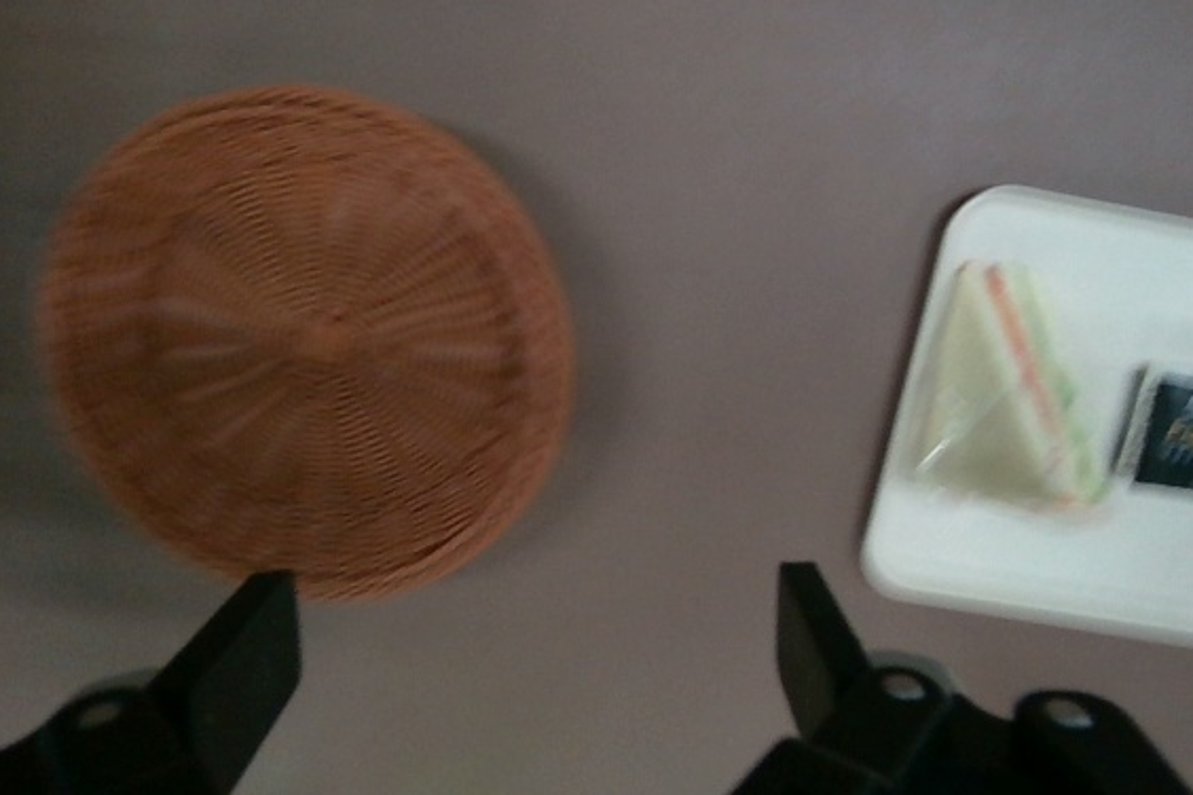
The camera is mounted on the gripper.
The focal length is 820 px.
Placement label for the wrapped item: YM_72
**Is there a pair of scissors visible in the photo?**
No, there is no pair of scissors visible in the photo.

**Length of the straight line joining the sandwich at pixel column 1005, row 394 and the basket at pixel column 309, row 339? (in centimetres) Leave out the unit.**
42.4

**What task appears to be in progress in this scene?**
A gripper appears to be positioned to pick up or move items between the containers on the surface.

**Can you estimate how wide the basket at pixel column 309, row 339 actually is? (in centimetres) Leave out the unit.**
28.9

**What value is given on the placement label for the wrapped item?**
The placement label gives the value YM_72.

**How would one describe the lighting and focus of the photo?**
The photo is dimly lit and somewhat blurry.

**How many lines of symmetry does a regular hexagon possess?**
A regular hexagon possesses six lines of symmetry.

